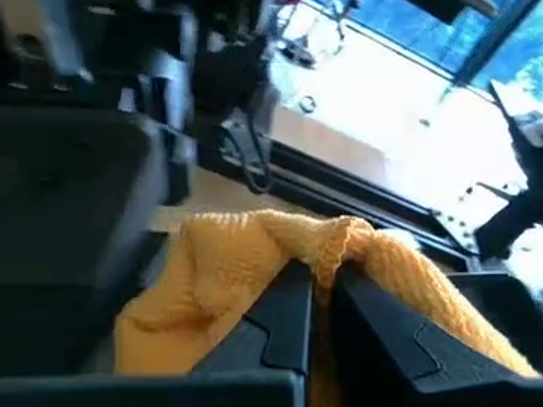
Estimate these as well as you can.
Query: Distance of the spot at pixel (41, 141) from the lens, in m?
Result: 0.119 meters
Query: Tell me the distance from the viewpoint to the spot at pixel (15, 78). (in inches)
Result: 5.0 inches
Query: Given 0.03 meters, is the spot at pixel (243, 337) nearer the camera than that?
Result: No
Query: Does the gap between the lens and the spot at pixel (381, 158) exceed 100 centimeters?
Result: No
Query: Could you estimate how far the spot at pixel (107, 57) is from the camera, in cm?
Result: 14.5 centimeters
